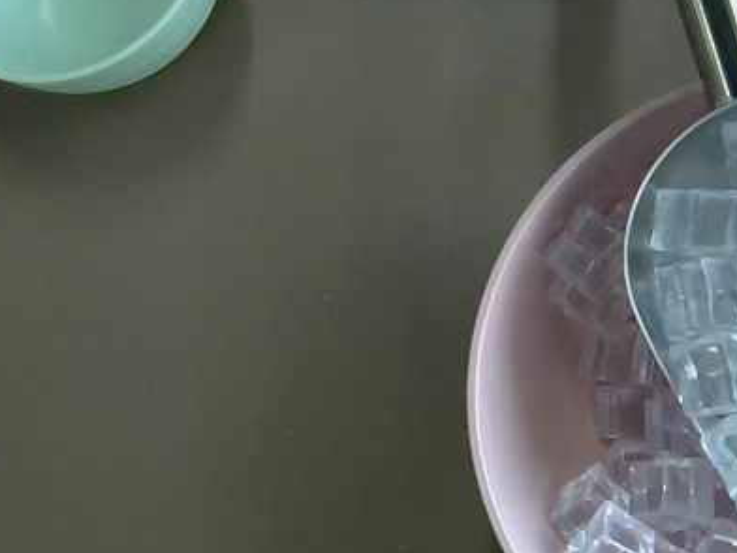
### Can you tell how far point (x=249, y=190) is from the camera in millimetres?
396 mm

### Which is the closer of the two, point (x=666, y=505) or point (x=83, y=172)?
point (x=666, y=505)

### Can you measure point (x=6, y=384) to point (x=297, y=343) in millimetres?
136 mm

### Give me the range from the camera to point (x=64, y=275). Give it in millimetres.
410 mm

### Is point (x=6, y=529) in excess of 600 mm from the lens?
nope

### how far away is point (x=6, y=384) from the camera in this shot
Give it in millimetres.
408 mm

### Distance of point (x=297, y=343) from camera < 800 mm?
yep

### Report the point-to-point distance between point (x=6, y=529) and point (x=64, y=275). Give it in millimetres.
115 mm

